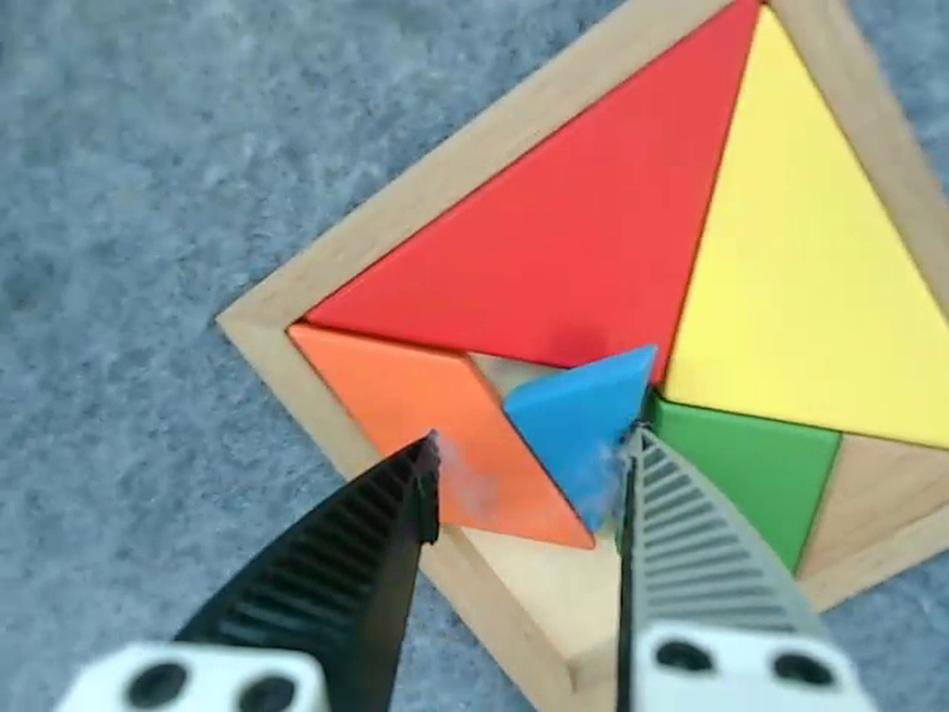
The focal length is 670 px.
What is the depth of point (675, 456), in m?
0.113
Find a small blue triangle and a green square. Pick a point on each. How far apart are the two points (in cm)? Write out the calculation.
Small blue triangle: pixel (579, 416), depth ≈ 12.2 cm
Green square: pixel (749, 459), depth ≈ 12.4 cm
Gap in the image plane ≈ 3.3 cm
Depth gap = 12.4 - 12.2 = 0.2 cm
Distance = √(gap in the image plane² + depth gap²) = √(3.3² + 0.2²) = 3.3 cm
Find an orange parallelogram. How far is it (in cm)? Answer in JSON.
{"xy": [399, 395], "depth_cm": 12.6}
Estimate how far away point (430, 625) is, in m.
0.150
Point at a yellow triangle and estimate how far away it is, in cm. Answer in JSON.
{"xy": [801, 298], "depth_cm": 11.5}
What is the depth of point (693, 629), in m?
0.078
